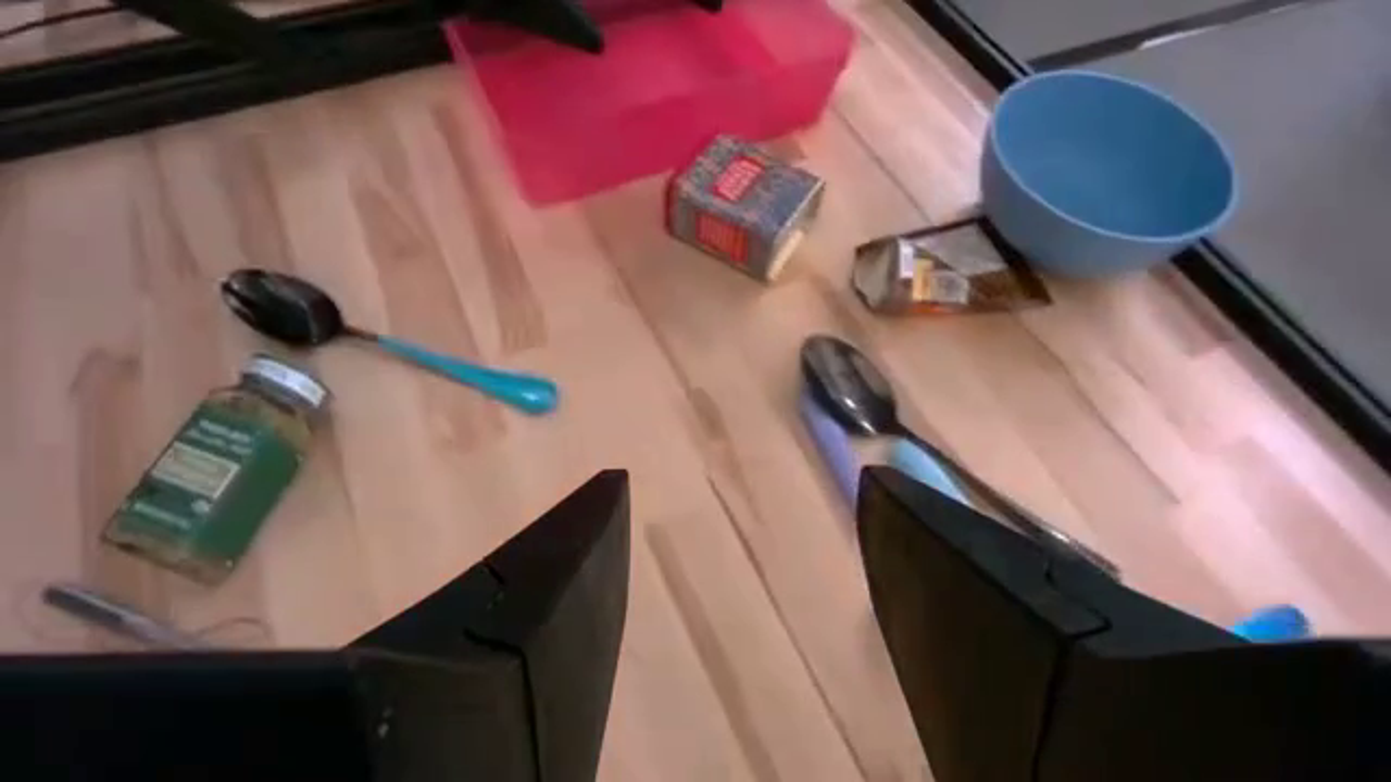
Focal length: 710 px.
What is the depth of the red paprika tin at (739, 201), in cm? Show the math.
True span ≈ 7.3 cm
Opposite edges: (712, 255), (766, 151)
Span in pixels = √((766 - 712)² + (255 - 151)²) = 117 px
Depth = focal length · true span / span in pixels = 710 · 7.3 / 117 = 44.3 cm
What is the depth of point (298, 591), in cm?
33.8
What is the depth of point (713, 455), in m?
0.389
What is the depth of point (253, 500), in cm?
33.7
